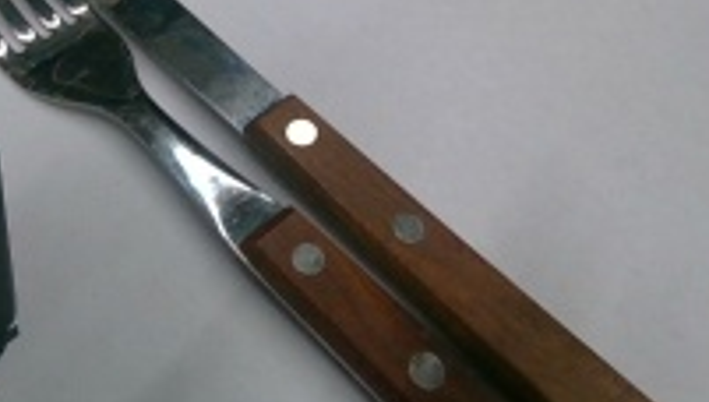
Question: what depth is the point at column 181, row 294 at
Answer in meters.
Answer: 0.136

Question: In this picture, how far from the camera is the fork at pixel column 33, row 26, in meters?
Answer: 0.155

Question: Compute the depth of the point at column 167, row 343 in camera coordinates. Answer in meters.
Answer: 0.131

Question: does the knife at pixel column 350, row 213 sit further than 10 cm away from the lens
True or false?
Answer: true

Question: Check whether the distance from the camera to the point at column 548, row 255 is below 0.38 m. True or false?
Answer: true

